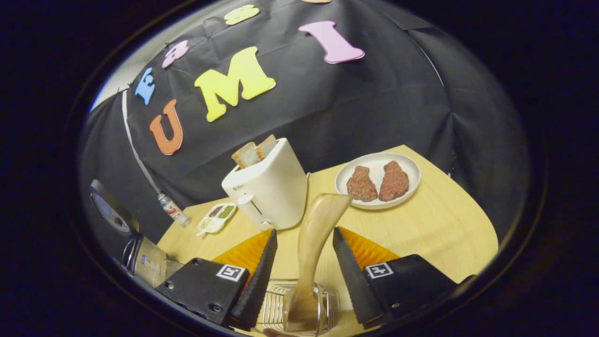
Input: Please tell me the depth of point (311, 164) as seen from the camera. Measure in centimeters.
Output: It's 61 centimeters away.
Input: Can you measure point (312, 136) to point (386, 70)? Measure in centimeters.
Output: About 45 centimeters apart.
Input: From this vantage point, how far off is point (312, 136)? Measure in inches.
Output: Depth: 22 inches.
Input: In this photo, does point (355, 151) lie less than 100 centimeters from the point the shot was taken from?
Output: Yes
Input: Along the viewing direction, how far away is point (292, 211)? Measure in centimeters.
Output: 30 centimeters from the camera.
